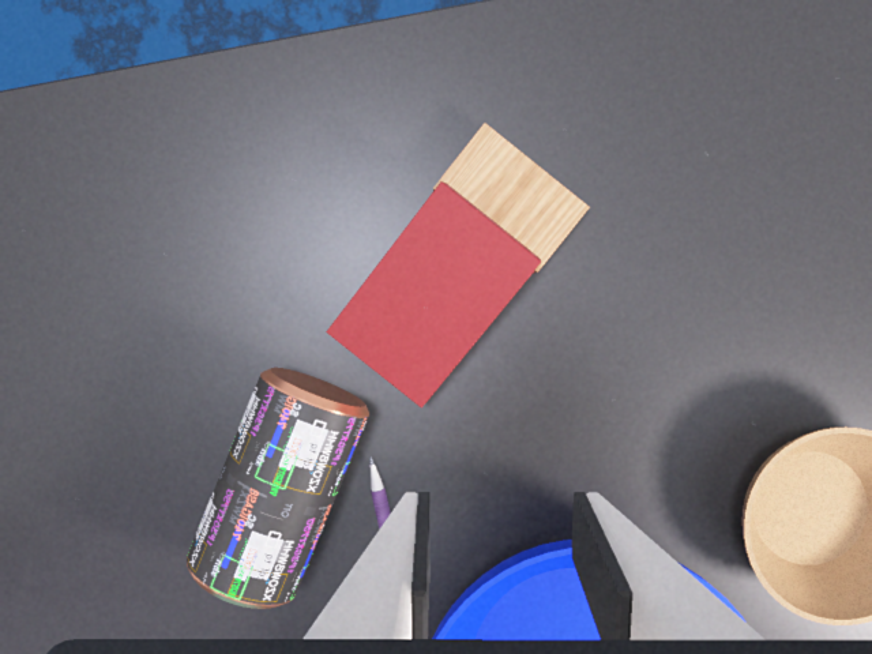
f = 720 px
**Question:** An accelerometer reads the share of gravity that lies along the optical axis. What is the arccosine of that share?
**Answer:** about 2°

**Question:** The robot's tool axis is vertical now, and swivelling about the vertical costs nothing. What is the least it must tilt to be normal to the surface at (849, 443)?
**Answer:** about 63°

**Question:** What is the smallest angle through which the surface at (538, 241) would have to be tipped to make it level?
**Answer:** about 0°

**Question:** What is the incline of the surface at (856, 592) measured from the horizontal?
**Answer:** about 64°

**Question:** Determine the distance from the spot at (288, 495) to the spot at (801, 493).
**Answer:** about 31.2 cm

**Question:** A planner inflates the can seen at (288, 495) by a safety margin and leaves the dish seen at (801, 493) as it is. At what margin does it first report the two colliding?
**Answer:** about 22.1 cm

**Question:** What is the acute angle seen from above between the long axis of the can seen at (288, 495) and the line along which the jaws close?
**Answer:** about 68°

